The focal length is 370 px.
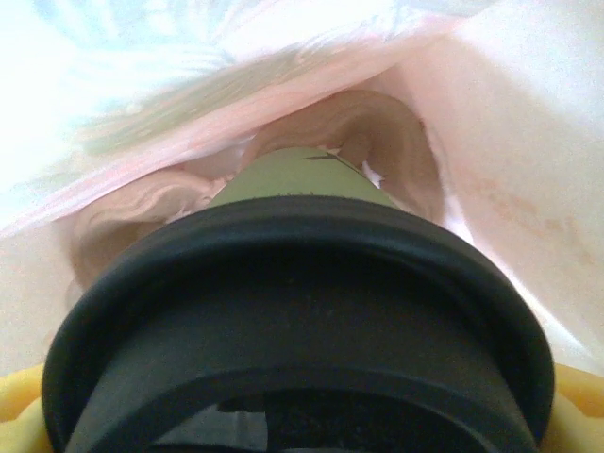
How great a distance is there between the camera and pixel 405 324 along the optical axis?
0.052 m

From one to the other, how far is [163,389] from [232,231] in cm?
2.2

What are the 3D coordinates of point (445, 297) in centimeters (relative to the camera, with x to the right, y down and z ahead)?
(2.3, 1.2, 6.1)

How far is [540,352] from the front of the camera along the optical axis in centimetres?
6.2

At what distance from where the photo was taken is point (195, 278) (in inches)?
2.30

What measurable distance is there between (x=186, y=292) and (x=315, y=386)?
2.5 centimetres

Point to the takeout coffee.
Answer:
[303, 179]

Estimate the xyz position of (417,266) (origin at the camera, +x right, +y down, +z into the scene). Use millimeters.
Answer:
(17, 7, 57)

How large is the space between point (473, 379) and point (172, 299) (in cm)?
4.6

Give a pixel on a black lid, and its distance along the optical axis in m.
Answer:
[303, 282], 0.054 m

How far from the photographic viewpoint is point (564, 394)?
7.1cm

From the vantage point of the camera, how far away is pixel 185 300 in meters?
0.056

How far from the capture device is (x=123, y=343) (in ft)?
0.195

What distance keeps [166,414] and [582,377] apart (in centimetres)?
7.9

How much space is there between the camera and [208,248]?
0.177 ft

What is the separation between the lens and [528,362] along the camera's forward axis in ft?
0.208

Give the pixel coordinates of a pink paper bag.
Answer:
(472,142)
